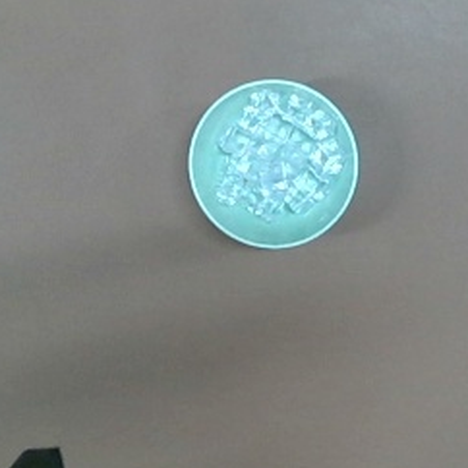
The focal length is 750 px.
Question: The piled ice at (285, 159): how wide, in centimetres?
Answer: 10 centimetres

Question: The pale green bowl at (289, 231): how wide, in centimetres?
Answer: 14 centimetres

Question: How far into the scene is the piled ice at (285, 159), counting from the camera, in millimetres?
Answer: 619 millimetres

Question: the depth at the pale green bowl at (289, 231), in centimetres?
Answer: 62 centimetres

